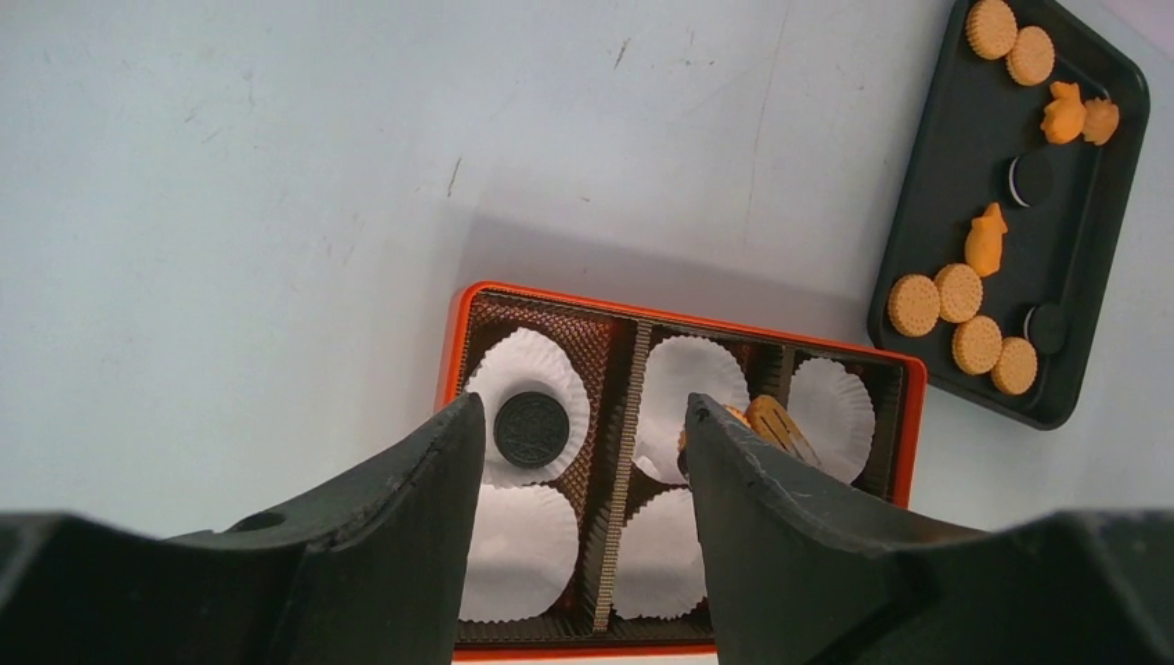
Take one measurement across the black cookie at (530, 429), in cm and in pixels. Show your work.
Real span: about 4.6 cm
Endpoints: (530, 392), (530, 468)
Span in the image = 468 - 392 = 76 px
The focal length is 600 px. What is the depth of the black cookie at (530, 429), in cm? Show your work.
Distance from the camera = focal length * real span / span in the image = 600 * 4.6 / 76 = 36.3 cm
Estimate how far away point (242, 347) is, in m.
0.321
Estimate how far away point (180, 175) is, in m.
0.310
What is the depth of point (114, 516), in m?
0.303
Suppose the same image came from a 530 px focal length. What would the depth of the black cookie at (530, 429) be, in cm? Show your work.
Distance from the camera = focal length * real span / span in the image = 530 * 4.6 / 76 = 32.1 cm
